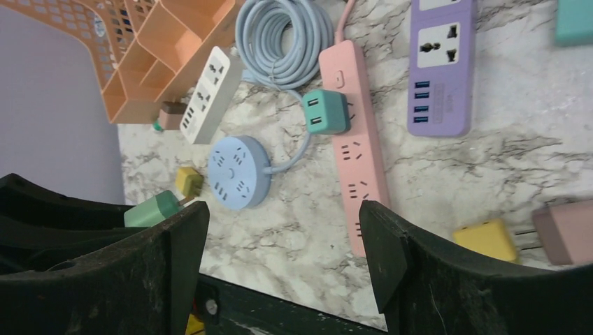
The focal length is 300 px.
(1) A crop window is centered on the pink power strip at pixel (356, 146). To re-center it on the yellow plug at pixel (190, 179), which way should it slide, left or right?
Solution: left
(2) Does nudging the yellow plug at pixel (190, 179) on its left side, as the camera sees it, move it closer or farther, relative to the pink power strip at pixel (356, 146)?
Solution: closer
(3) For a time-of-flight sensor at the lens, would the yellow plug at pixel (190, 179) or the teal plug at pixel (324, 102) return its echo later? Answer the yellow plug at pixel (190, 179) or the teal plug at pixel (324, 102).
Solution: the yellow plug
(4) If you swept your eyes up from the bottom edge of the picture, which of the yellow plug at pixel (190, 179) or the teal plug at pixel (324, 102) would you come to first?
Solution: the yellow plug
